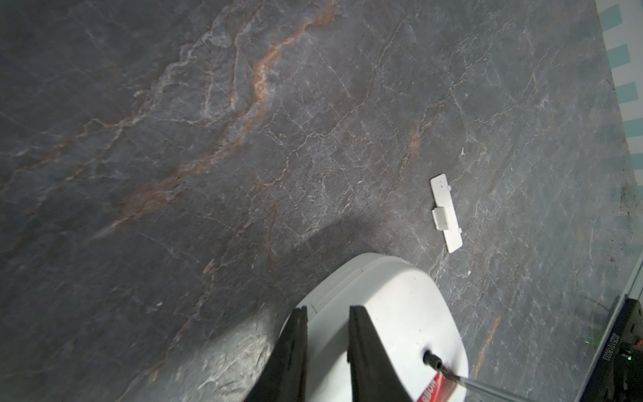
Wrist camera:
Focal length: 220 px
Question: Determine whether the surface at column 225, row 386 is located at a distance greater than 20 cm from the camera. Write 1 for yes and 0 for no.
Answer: 0

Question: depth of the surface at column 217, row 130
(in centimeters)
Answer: Estimated at 11.3 cm.

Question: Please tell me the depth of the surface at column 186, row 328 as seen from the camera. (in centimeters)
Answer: That's 10.5 cm.

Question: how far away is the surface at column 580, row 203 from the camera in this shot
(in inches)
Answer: Close to 10.8 in.

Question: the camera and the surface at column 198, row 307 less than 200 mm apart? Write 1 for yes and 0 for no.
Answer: 1

